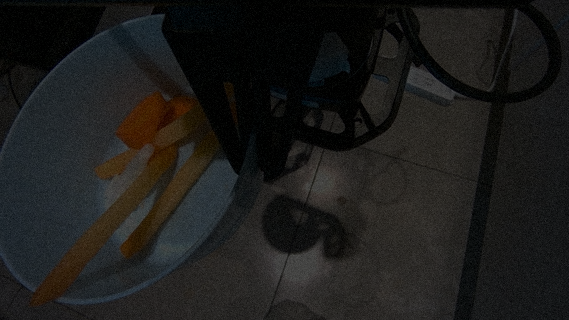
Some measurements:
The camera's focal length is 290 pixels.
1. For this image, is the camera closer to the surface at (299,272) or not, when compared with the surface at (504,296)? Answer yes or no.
no
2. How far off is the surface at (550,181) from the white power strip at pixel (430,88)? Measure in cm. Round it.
Somewhere around 38 centimeters.
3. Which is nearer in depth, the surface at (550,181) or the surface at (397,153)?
The surface at (550,181) is the nearer one.
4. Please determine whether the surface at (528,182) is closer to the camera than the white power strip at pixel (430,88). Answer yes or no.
yes
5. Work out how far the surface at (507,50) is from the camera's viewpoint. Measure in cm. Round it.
Around 70 centimeters.
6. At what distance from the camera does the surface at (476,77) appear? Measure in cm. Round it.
The depth is 76 centimeters.
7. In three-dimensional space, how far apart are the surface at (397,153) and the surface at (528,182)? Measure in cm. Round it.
I get 28 centimeters.
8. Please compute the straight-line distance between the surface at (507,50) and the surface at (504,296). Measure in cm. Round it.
Close to 57 centimeters.
